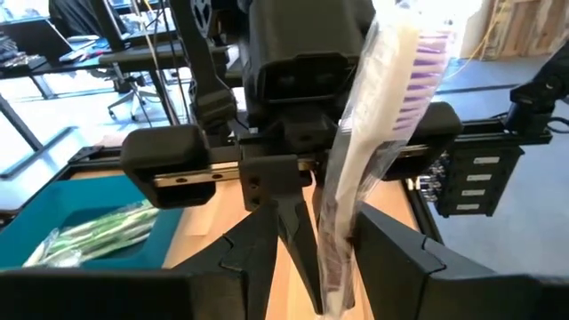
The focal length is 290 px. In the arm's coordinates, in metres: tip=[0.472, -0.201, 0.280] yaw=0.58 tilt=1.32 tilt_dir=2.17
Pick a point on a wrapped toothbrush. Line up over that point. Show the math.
Wrapped toothbrush: pixel (373, 133)
Spot straight below the gripper: (317, 283)
Gap right in the picture: about 0.018 m
Gap up in the picture: about -0.007 m, ignoring height (the point only appears above the landing spot because of the viewpoint)
Picture right, in the arm's axes = (cos(yaw), sin(yaw)) = (cos(0.58), sin(0.58)) = (0.836, 0.548)
Picture up, in the arm's axes = (-sin(yaw), cos(yaw)) = (-0.548, 0.836)
Move = gap right * picture right + gap up * picture up = 0.018 * (0.836, 0.548) + (-0.007) * (-0.548, 0.836) = (0.019, 0.004) m
New position = tip + move = (0.472, -0.201) + (0.019, 0.004) = (0.491, -0.197) m
Distance to move = sqrt(0.019^2 + 0.004^2) = 0.019 m
Lined up before the move (within 0.02 m)? 0.019 < 0.02, so yes
